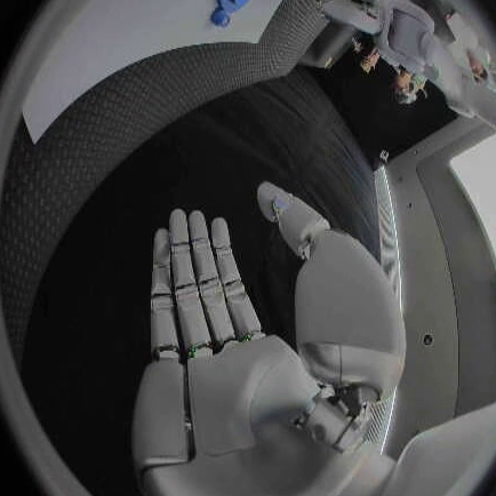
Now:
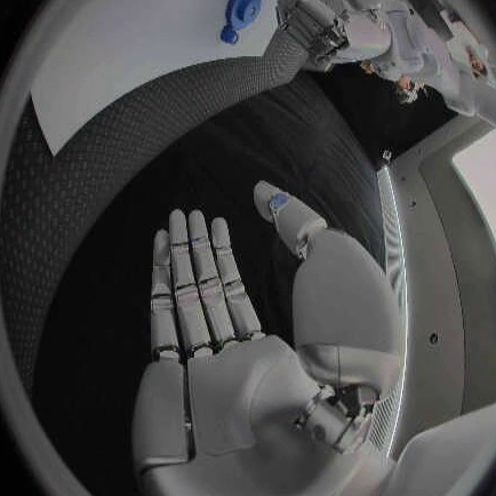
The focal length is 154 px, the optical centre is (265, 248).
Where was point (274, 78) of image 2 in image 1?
[271, 69]
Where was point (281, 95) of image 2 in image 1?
[277, 88]
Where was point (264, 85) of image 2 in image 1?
[260, 75]
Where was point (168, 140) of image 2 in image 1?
[156, 126]
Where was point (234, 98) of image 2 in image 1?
[228, 87]
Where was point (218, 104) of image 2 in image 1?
[211, 91]
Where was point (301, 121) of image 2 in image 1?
[298, 117]
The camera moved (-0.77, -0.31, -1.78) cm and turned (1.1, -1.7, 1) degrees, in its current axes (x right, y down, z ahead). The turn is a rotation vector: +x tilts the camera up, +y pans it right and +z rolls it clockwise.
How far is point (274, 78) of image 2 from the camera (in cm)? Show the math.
Same point in image 1: (271, 69)
Lens distortion: too large to triangulate
Depth by eye ≈ 39.1 cm
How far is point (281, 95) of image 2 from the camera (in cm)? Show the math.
Same point in image 1: (277, 88)
Lens distortion: small
Corrected for the turn = (277, 88) rotated by (-1.1, 1.7, -1) degrees = (279, 93)
Parallax in x = 279 − 281 = -2 px, too small to triangulate
Depth by eye ≈ 125.4 cm
